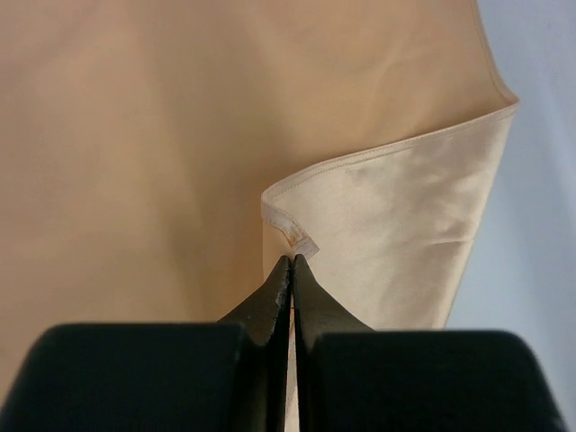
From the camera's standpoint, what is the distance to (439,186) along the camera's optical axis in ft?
0.874

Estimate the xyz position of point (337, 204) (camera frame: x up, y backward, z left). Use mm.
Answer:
(9, -235, -30)

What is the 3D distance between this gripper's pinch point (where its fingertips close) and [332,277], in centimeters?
9.0

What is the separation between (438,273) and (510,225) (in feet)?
0.313

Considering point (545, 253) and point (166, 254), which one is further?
point (545, 253)

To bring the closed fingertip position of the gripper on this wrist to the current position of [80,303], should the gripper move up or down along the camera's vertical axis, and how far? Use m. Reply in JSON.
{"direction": "down", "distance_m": 0.026}

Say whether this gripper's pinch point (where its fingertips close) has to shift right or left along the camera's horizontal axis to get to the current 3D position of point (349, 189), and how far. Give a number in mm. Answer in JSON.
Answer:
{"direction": "right", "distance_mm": 40}

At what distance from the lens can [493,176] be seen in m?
0.294

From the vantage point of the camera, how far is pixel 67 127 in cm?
18.4

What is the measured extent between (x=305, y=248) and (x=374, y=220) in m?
0.102

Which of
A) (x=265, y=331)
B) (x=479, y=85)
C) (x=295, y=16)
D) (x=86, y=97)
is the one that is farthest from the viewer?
(x=479, y=85)

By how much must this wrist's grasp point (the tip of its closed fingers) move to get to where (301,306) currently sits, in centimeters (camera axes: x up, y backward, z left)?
(-0.5, 5.6, -0.4)

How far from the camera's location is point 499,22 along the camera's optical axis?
316 millimetres

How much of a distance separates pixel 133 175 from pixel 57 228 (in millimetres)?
46

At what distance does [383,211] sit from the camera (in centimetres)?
24.8

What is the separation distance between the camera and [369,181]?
0.245 meters

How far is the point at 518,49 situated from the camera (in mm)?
324

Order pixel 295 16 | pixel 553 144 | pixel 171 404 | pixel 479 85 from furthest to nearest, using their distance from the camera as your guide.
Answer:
pixel 553 144 → pixel 479 85 → pixel 295 16 → pixel 171 404

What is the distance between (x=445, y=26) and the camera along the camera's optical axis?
0.289m

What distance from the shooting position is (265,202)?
21.3 centimetres

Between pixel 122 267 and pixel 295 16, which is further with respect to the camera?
pixel 295 16

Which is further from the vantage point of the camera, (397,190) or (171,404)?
(397,190)

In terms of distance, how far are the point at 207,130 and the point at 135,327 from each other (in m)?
0.191

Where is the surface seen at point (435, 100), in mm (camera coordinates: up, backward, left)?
(93, -279, -113)

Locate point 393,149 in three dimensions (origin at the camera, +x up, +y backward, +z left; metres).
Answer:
(0.049, -0.256, -0.073)

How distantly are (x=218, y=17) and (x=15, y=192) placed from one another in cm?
15.1
